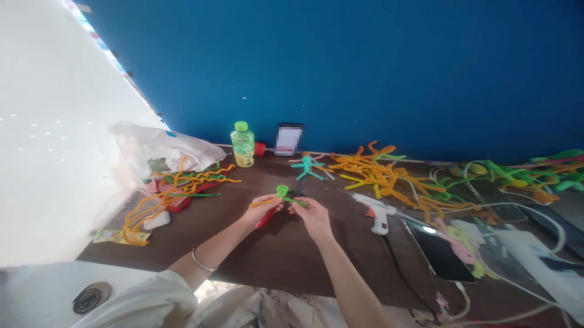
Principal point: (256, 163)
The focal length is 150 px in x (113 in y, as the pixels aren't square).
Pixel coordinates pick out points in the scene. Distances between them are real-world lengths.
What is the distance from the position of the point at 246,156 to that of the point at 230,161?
10.0 cm

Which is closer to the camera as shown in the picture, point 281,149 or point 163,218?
point 163,218

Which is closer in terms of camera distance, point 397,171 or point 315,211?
point 315,211

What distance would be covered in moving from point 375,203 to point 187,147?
1.872 feet

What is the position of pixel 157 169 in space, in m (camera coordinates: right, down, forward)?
(-0.303, 0.023, 0.443)

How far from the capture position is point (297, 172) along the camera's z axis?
495mm

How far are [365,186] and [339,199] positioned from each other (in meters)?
0.119

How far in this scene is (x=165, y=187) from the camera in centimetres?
45.4

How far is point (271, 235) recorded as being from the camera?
1.185ft

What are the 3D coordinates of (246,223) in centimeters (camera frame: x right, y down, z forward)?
(-2.4, 17.7, 32.0)

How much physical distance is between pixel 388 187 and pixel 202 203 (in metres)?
0.546

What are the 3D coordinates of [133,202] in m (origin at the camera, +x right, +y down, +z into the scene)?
(-0.348, 0.148, 0.411)

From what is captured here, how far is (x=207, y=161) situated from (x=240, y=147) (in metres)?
0.150

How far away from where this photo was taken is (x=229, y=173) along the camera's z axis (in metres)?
0.488

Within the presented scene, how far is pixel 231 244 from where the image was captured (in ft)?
0.979

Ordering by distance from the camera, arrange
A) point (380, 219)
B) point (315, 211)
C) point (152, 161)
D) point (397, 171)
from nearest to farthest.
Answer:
point (315, 211) → point (380, 219) → point (152, 161) → point (397, 171)

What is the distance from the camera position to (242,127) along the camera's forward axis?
351 mm

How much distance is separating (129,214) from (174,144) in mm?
248

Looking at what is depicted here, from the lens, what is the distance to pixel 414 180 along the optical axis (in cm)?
45.7

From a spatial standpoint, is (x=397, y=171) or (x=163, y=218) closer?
(x=163, y=218)

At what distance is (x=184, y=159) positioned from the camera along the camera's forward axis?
1.467 ft

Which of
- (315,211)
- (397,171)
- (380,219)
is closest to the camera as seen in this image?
(315,211)

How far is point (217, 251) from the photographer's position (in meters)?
0.287
